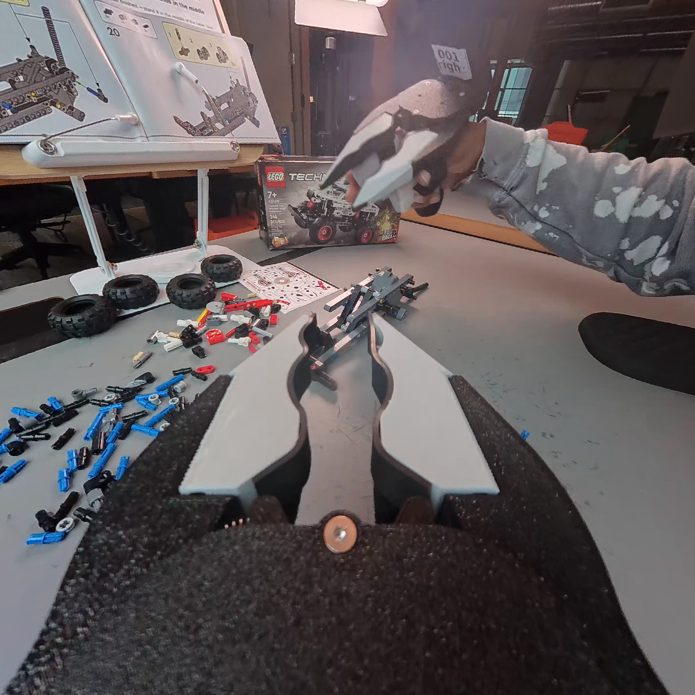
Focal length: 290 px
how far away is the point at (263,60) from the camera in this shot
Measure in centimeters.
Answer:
Roughly 367.7 centimeters.
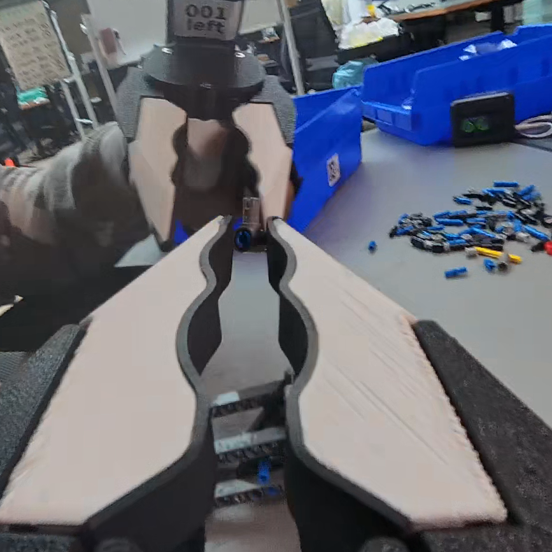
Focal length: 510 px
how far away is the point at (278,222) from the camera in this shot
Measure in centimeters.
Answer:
Roughly 13.3 centimeters.
